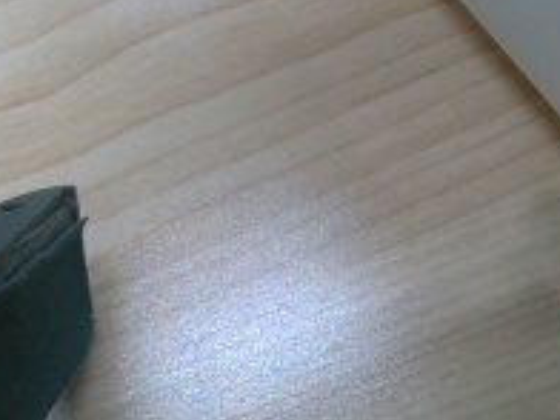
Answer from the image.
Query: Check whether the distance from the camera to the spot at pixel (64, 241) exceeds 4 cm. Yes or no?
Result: Yes
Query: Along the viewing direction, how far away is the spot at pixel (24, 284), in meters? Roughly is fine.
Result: 0.08 m
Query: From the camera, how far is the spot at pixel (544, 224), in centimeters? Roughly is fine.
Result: 14 cm
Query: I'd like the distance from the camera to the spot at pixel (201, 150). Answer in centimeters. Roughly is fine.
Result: 15 cm
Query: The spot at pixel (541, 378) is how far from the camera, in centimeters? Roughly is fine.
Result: 13 cm
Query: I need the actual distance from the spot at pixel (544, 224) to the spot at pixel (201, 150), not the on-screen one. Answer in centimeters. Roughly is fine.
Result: 8 cm
